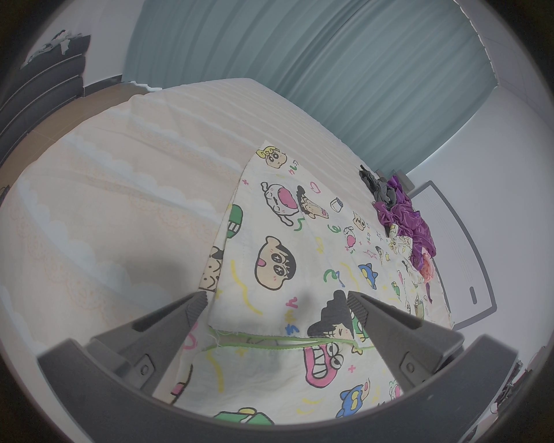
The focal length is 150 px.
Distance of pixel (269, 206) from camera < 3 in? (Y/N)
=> N
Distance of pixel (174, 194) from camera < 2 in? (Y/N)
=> N
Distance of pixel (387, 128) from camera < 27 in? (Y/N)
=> N
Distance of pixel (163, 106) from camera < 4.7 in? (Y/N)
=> N
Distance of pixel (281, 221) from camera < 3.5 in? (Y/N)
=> N
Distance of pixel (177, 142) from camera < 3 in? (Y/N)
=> N
